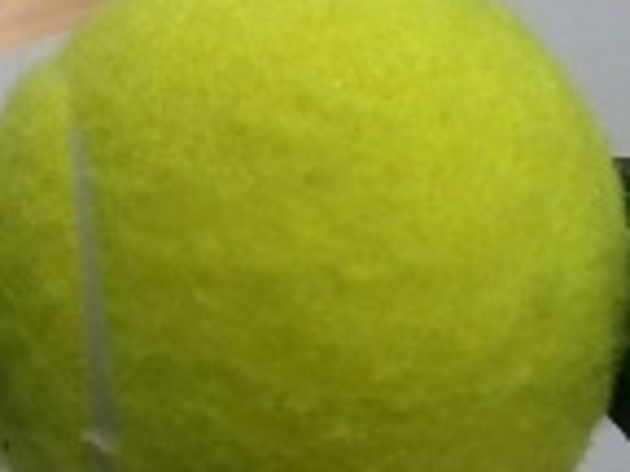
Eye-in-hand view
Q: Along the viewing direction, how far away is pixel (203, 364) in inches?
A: 3.2
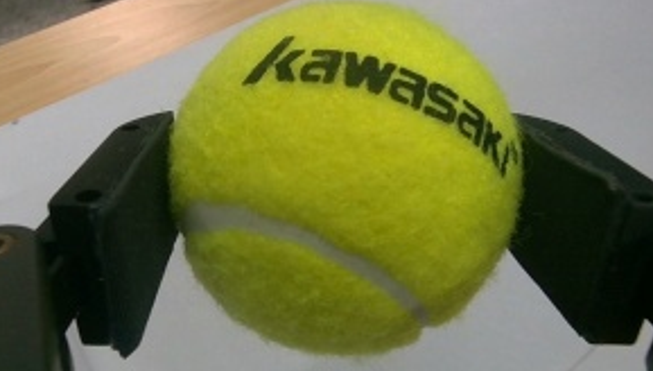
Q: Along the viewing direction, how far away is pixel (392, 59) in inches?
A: 3.3
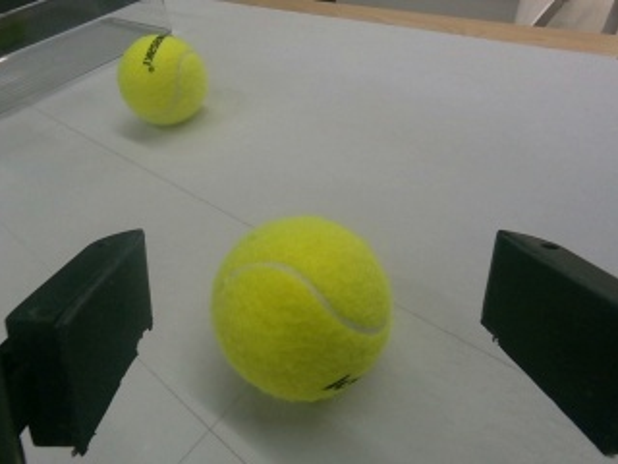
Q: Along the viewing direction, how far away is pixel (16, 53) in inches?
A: 14.3
